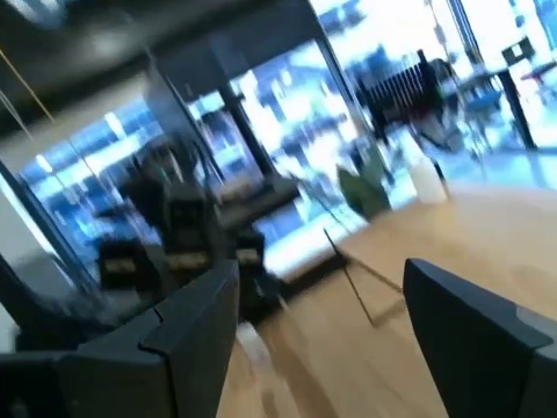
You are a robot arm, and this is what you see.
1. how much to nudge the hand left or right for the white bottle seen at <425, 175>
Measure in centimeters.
16.4 centimeters to the right.
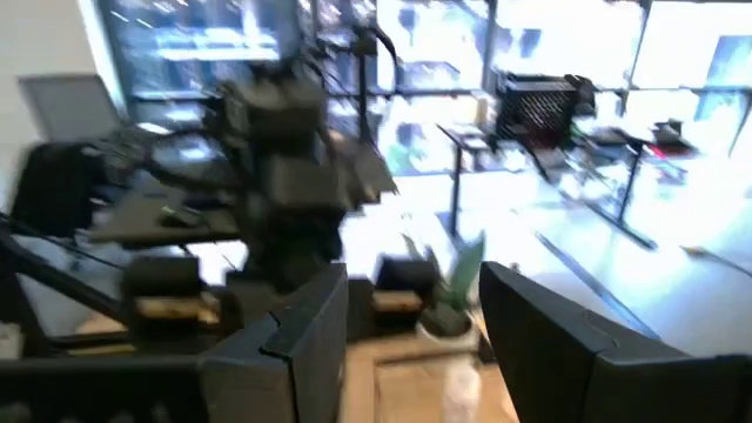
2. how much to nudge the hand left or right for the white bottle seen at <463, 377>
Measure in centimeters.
6.6 centimeters to the right.
